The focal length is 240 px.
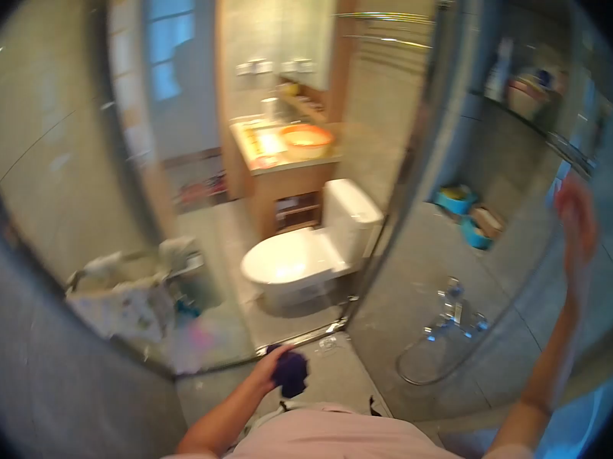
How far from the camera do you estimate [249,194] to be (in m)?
2.044

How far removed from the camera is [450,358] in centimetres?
65.0

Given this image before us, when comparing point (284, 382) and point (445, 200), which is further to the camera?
point (445, 200)

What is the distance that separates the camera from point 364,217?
1.130m

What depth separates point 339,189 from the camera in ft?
4.114

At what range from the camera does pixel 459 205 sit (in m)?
0.604

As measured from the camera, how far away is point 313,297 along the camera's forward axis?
1518 millimetres

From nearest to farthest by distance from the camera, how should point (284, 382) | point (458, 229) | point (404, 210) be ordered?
1. point (284, 382)
2. point (458, 229)
3. point (404, 210)

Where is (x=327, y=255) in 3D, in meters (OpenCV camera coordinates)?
(0.136, 0.168, 1.543)

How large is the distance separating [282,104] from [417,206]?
4.483 feet

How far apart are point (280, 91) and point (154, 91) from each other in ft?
3.043

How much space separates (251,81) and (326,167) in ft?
2.878

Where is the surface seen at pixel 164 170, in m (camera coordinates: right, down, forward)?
(-1.030, -0.428, 1.452)

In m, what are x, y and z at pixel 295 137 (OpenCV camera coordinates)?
(-0.067, -0.593, 1.438)

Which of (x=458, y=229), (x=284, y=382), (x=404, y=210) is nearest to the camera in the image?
(x=284, y=382)

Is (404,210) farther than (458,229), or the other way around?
(404,210)

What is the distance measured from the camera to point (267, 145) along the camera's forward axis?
138.1 centimetres

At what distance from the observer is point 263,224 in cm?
188.6

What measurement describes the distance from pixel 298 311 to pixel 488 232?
1260mm

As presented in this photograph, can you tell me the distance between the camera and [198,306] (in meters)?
0.621

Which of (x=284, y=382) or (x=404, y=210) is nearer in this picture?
(x=284, y=382)

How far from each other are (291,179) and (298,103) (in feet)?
1.804

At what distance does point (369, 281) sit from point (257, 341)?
791mm
